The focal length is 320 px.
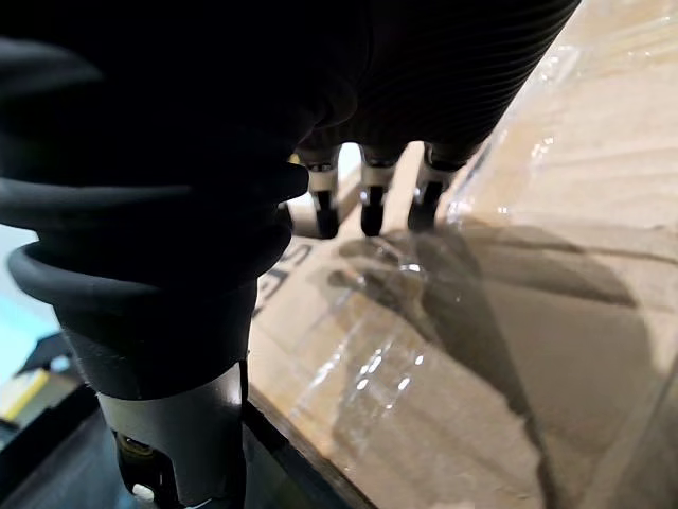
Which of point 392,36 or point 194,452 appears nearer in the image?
point 392,36

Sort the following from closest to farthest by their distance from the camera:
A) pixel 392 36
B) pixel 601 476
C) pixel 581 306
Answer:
pixel 392 36
pixel 601 476
pixel 581 306

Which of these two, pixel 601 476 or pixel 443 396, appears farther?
pixel 443 396

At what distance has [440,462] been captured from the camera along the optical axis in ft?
0.336

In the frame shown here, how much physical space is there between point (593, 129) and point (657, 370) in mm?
118

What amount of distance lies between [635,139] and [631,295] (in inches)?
3.12

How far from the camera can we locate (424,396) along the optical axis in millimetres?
118

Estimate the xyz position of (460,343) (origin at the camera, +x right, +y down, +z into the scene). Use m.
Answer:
(0.049, 0.028, 0.122)

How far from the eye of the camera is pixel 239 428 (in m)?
0.092

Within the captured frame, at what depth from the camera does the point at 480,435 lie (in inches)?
3.97

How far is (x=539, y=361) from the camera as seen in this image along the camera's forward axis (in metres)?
0.104

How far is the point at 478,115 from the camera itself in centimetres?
7.9

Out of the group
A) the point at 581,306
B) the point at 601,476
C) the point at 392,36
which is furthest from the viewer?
the point at 581,306

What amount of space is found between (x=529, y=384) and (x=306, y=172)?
95 mm

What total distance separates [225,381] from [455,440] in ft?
0.251

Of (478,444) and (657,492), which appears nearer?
(657,492)

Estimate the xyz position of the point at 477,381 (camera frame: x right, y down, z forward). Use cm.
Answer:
(5.0, 3.8, 11.1)

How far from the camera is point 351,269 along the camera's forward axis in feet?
0.594

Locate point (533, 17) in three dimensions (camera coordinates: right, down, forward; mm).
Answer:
(35, -44, 55)

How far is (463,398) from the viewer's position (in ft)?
0.362

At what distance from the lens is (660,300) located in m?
0.096
